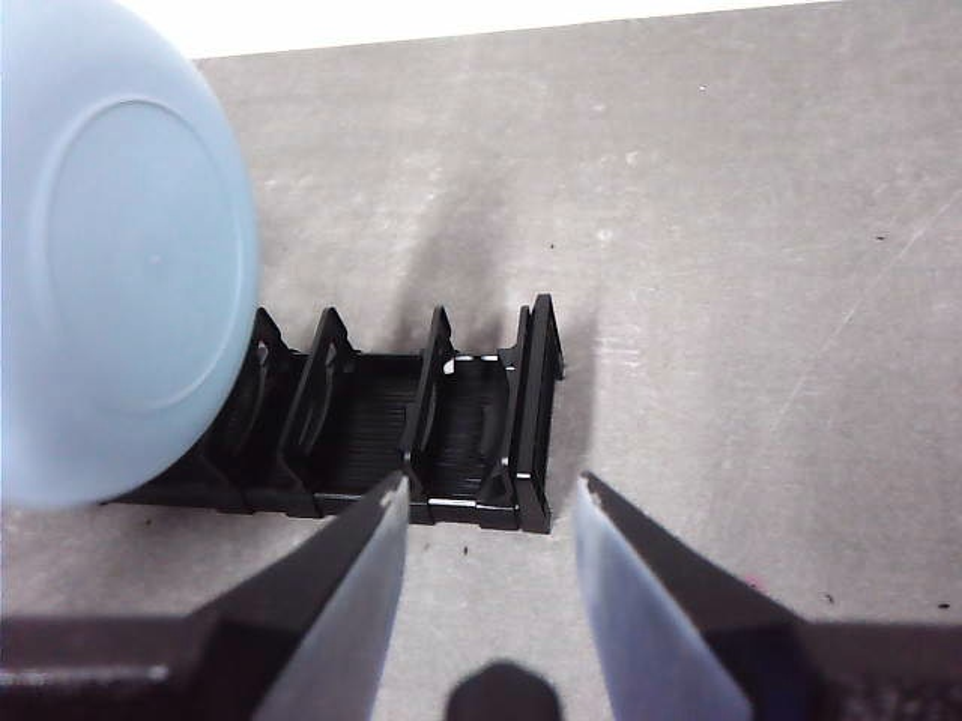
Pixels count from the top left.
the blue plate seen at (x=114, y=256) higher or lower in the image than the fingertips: higher
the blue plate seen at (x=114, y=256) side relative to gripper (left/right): left
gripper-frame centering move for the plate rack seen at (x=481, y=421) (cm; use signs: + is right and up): (-0.7, -12.3)
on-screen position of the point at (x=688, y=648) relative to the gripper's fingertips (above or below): below
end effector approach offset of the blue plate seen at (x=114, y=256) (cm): 13.4
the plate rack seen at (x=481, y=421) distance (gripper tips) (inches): 11.9
